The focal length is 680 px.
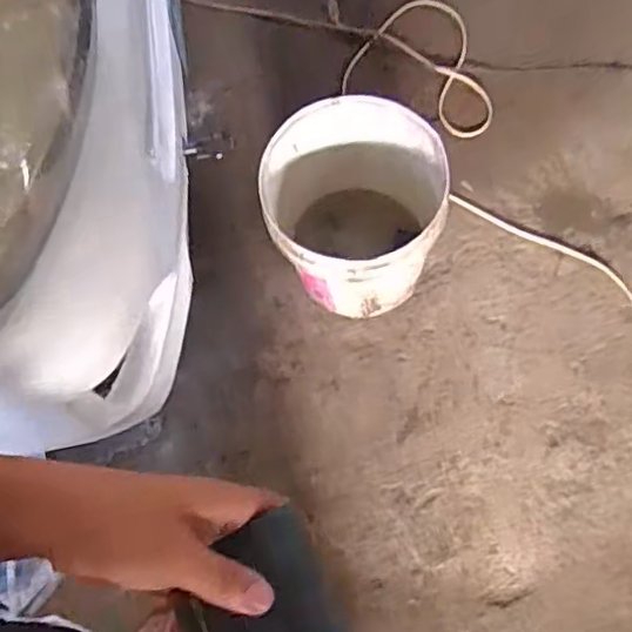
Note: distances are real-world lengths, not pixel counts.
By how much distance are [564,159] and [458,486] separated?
0.695 meters

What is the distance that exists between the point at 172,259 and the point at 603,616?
0.887 m

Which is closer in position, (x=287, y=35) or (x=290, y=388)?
(x=290, y=388)

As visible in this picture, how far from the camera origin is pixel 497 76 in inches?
57.63

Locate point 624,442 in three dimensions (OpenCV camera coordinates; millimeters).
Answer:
(538, 220, 1181)

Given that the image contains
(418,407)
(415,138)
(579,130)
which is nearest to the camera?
(415,138)

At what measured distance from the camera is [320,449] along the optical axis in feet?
4.001

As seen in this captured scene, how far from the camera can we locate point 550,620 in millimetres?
1104

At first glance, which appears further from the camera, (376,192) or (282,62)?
(282,62)

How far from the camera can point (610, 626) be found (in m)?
1.091

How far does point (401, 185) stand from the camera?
4.258ft

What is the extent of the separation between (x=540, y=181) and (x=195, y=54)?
0.805 m

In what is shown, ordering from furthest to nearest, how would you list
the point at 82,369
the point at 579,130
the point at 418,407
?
the point at 579,130, the point at 418,407, the point at 82,369

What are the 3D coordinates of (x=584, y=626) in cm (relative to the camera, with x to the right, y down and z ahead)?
(43.4, 50.2, 109.4)

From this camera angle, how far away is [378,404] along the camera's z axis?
1.236 m

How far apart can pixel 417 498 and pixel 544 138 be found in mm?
777

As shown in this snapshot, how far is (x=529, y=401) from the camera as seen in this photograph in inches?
47.87

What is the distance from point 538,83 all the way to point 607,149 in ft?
0.706

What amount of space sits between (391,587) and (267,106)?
983mm

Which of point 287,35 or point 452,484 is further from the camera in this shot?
point 287,35

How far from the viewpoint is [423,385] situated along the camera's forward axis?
4.069ft

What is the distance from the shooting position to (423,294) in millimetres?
1295

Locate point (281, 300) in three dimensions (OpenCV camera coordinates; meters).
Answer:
(-0.067, -0.031, 1.316)
